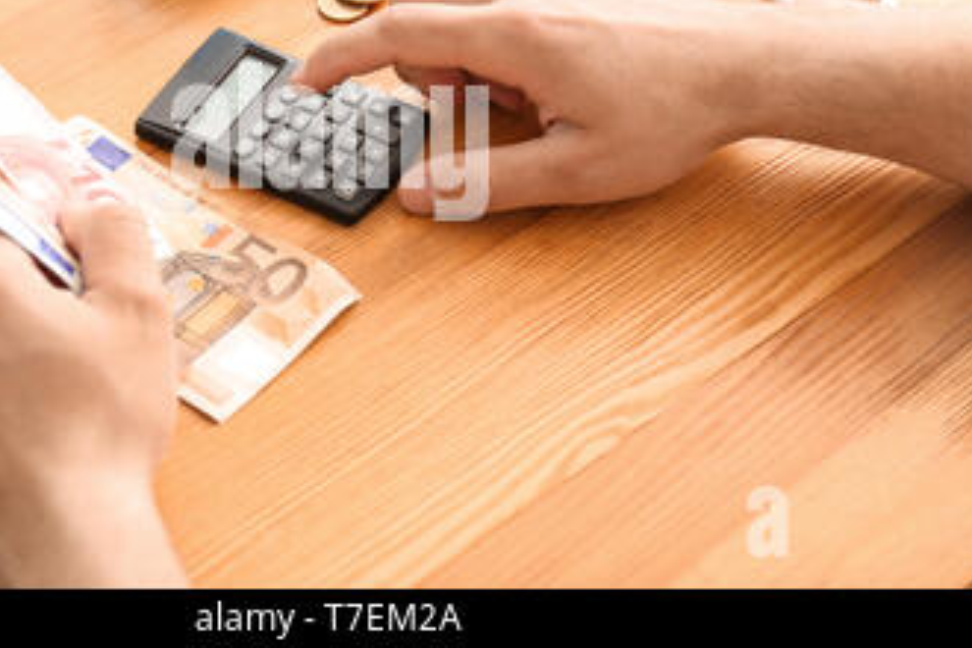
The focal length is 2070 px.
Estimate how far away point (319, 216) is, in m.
0.794
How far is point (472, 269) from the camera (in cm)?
77.8
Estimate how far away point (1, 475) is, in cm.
68.9
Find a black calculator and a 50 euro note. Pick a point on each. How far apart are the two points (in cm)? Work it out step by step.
Black calculator: at (284, 128), depth ≈ 81.2 cm
50 euro note: at (219, 281), depth ≈ 77.1 cm
Gap across the image ≈ 6.2 cm
Depth gap = 81.2 − 77.1 = 4.1 cm
Distance = √(gap across the image² + depth gap²) = √(6.2² + 4.1²) = 7.4 cm
